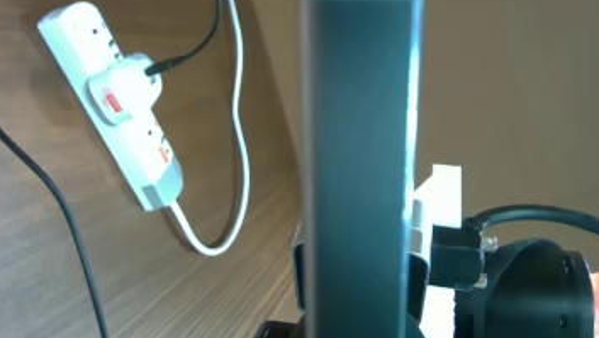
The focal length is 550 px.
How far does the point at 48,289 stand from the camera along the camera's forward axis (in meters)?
0.446

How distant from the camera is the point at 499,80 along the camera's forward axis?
81.9 centimetres

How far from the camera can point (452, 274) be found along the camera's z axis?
6.81 inches

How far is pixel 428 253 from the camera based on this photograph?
16.5cm

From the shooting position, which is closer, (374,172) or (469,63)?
(374,172)

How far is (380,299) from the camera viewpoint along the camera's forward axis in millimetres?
58

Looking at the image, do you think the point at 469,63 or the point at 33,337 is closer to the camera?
the point at 33,337

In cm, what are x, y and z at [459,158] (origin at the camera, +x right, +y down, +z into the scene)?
(25.8, -1.7, 86.6)

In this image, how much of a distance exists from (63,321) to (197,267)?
0.636 ft

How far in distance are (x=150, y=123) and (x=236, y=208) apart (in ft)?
0.705

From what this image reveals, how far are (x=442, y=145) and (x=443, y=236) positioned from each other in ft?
2.391

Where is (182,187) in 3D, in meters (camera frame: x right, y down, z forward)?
(-0.128, 0.020, 0.635)

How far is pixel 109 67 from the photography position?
1.657 ft

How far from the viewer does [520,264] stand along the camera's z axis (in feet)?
0.871

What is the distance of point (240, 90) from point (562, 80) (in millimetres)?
486

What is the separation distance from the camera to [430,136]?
87.2 cm

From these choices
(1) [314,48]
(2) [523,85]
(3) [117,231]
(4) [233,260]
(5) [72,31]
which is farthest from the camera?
(2) [523,85]
